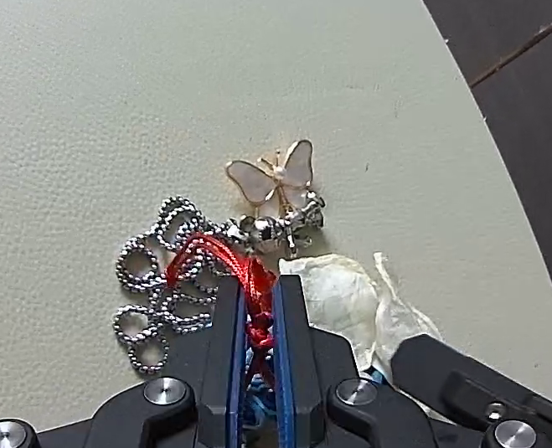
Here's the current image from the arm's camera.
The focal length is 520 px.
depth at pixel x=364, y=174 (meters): 0.236
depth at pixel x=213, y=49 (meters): 0.218
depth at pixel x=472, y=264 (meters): 0.251
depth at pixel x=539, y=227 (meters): 0.631
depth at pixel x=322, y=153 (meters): 0.228
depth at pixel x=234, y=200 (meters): 0.202
